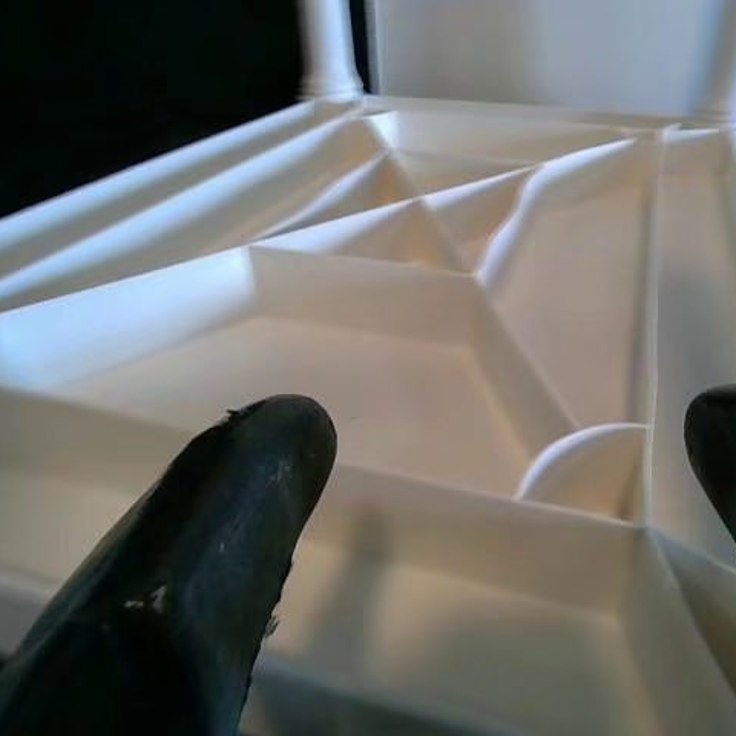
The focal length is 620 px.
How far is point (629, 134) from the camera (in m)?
0.39
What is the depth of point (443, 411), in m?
0.17
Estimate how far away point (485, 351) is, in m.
0.19
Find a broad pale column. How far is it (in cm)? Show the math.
Pixel: (330, 75)
Endpoints: (305, 50), (352, 49)
Apparent size = √((352 − 305)² + (50 − 49)²) = 47 px
True size ≈ 3.4 cm
Depth = focal length × true size ÷ apparent size = 620 × 3.4 ÷ 47 = 44.9 cm
